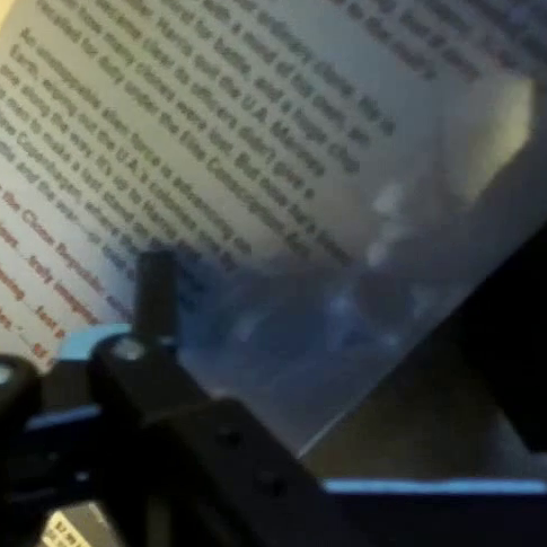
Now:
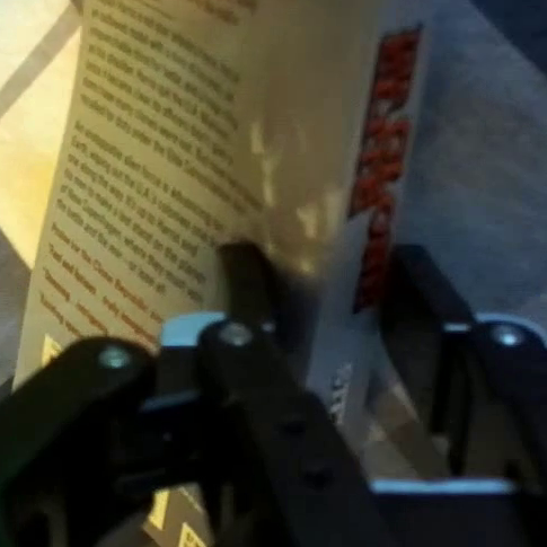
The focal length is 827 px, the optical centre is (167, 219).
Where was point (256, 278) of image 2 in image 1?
moved
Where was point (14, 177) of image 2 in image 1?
out of view
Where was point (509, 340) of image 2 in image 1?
on the gripper
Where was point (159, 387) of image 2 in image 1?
on the gripper
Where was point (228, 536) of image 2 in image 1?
on the gripper
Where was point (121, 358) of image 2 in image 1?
on the gripper
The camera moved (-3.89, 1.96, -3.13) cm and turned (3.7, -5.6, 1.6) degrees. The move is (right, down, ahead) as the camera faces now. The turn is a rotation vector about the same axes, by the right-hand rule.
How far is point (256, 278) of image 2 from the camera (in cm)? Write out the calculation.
Same point in image 1: it moved, so can't triangulate
Depth ~ 15.1 cm
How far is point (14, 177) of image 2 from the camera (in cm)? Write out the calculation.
Same point in image 1: out of view, so can't triangulate
Depth ~ 27.0 cm
